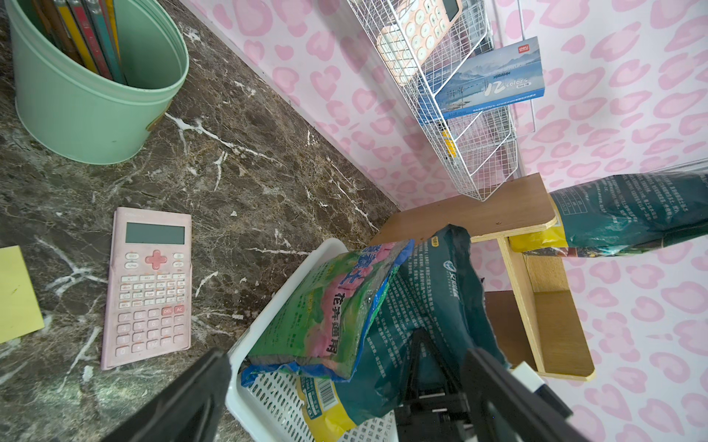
- Along the camera axes (x right, y down, z forward), how far is the pink calculator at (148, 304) from the camera in each direction? Give signed values in centimetres.
= [-22.7, 9.1, 28.5]
